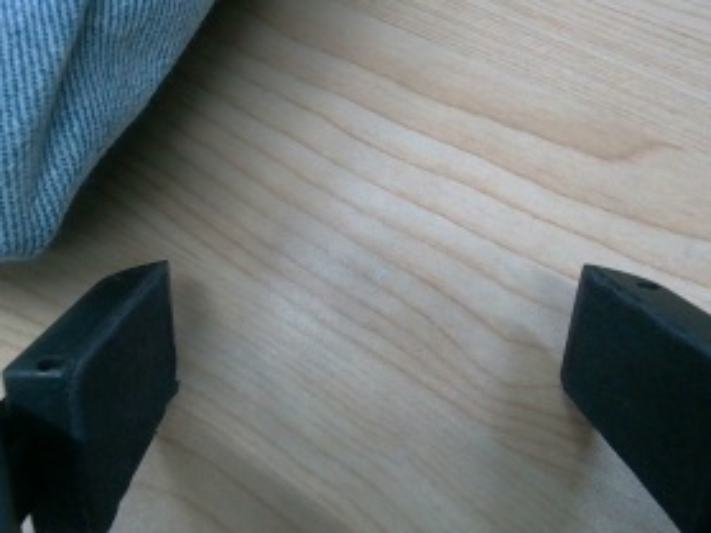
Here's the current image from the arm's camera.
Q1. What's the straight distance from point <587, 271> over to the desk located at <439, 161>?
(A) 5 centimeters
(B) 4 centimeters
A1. (A)

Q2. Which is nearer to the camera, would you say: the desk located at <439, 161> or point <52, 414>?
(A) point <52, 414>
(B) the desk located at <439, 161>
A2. (A)

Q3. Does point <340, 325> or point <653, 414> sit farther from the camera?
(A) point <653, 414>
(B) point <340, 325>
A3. (B)

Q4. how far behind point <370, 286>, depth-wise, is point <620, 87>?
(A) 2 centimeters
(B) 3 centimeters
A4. (B)

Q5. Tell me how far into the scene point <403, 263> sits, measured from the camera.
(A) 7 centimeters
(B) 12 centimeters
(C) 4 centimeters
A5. (B)

